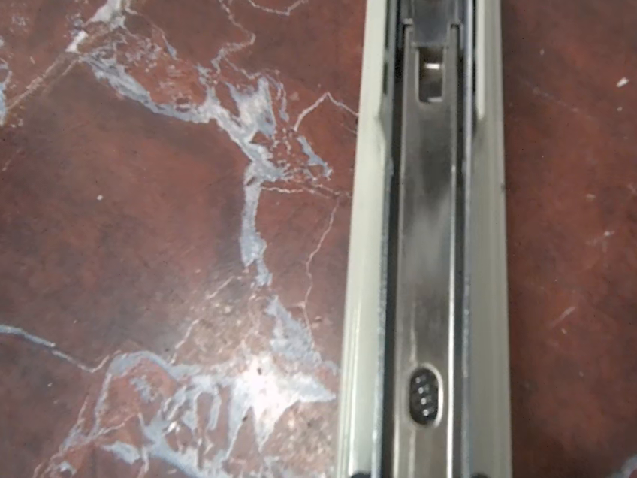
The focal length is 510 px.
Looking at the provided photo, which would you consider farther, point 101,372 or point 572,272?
point 101,372

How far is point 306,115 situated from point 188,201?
0.036 meters

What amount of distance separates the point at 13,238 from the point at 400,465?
12.2cm

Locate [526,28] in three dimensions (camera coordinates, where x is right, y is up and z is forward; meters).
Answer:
(0.052, 0.049, 0.116)

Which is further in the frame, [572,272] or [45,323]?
[45,323]

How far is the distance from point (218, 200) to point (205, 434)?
0.052 metres

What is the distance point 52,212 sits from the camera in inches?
6.00

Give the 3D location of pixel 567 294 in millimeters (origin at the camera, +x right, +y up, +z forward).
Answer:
(55, -12, 105)

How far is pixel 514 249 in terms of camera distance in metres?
0.110

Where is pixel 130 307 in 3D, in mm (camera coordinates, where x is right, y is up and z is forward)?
(-45, -16, 140)

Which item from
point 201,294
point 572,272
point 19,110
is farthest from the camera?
point 19,110

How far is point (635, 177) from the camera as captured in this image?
103mm

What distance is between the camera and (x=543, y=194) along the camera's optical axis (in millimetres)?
109

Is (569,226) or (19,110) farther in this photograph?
(19,110)

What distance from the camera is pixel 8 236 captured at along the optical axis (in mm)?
155

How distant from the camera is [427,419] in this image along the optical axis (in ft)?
0.272

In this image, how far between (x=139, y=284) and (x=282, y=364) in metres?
0.043

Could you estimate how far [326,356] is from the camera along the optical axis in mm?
121

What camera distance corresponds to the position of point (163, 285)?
0.138 metres

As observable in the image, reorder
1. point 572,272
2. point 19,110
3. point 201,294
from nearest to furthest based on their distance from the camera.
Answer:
point 572,272
point 201,294
point 19,110

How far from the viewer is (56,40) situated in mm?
162

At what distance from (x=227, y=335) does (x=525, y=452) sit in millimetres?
72

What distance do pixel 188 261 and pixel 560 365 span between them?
92 millimetres
